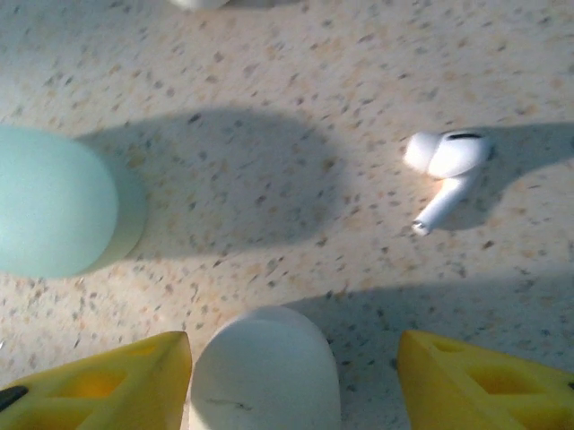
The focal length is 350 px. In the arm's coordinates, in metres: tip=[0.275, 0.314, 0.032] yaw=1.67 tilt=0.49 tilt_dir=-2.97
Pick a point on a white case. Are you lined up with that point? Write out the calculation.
White case: pixel (265, 377)
Where the gripper would land: (293, 348)
Error right in the picture ≈ -0.007 m
Error up in the picture ≈ -0.005 m
Picture right, in the arm's axes = (cos(yaw), sin(yaw)) = (cos(1.67), sin(1.67)) = (-0.099, 0.995)
Picture up, in the arm's axes = (-sin(yaw), cos(yaw)) = (-0.995, -0.099)
Move = error right × picture right + error up × picture up = -0.007 × (-0.099, 0.995) + (-0.005) × (-0.995, -0.099) = (0.006, -0.006) m
Target = tip + move = (0.275, 0.314) + (0.006, -0.006) = (0.281, 0.308) m
Length of the move = √(0.006² + (-0.006)²) = 0.008 m
Lined up (within 0.02 m)? 0.008 < 0.02, so yes
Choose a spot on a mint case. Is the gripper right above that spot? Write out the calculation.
Mint case: pixel (54, 202)
Where the gripper would land: (293, 348)
Error right in the picture ≈ -0.062 m
Error up in the picture ≈ 0.039 m
Picture right, in the arm's axes = (cos(yaw), sin(yaw)) = (cos(1.67), sin(1.67)) = (-0.099, 0.995)
Picture up, in the arm's axes = (-sin(yaw), cos(yaw)) = (-0.995, -0.099)
Move = error right × picture right + error up × picture up = -0.062 × (-0.099, 0.995) + 0.039 × (-0.995, -0.099) = (-0.033, -0.066) m
Target = tip + move = (0.275, 0.314) + (-0.033, -0.066) = (0.242, 0.248) m
Length of the move = √((-0.033)² + (-0.066)²) = 0.074 m
Lined up (within 0.02 m)? 0.074 ≥ 0.02, so no
